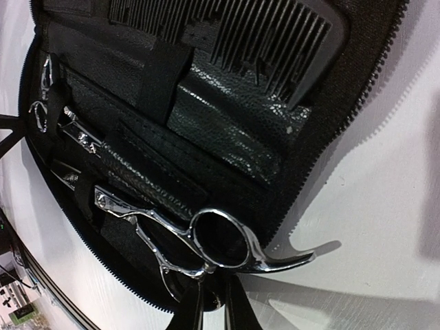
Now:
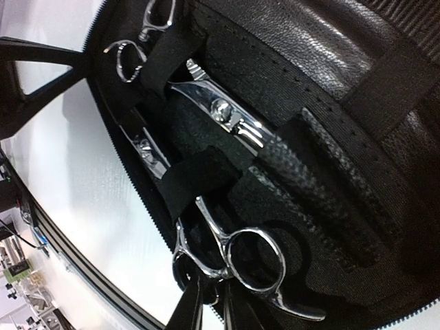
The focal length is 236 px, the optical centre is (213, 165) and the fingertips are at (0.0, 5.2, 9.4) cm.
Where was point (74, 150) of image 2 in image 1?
[34, 194]
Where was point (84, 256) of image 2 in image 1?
[61, 291]
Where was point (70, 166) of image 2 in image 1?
[35, 208]
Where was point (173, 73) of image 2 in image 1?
[58, 119]
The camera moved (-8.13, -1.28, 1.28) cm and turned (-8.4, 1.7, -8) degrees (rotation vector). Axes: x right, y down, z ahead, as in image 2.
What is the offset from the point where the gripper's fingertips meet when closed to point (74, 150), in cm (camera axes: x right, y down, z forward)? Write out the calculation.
Same point in image 1: (34, 194)
Lens distortion: too large to triangulate
Depth ≈ 19.6 cm
Right of the camera ≈ -13.2 cm
Down from the camera ≈ -1.4 cm
From the fingertips = (right, down, depth) − fingertips = (-13.2, -1.4, 19.6) − (0.0, 5.2, 9.4) = (-13.2, -6.6, 10.2) cm
Between the fingers? no
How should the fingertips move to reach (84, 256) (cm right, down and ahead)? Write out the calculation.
Same point in image 1: (61, 291)
Lens distortion: too large to triangulate
Depth ≈ 25.3 cm
Right of the camera ≈ -16.5 cm
Down from the camera ≈ 11.6 cm
From the fingertips = (right, down, depth) − fingertips = (-16.5, 11.6, 25.3) − (0.0, 5.2, 9.4) = (-16.5, 6.4, 15.9) cm
Between the fingers? no
